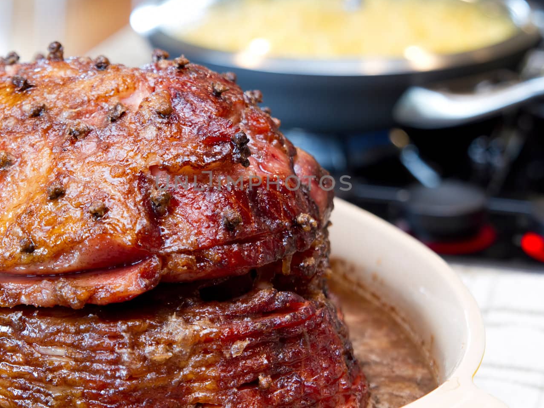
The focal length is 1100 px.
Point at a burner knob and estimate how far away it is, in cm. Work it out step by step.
Location: (449, 217)
Edge pixels: (405, 202), (495, 235)
Size in the image = sqrt((495 - 405)^2 + (235 - 202)^2) = 96 px
Actual size ≈ 6.0 cm
Distance from the camera = focal length * actual size / size in the image = 1100 * 6.0 / 96 = 68.8 cm
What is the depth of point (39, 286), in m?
0.457
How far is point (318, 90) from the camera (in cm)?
72.1
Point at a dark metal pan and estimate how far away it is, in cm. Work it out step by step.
Location: (334, 78)
Edge pixels: (134, 27), (522, 57)
Size in the image = sqrt((522 - 134)^2 + (57 - 27)^2) = 389 px
Actual size ≈ 26.2 cm
Distance from the camera = focal length * actual size / size in the image = 1100 * 26.2 / 389 = 74.1 cm
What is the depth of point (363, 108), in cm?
74.0
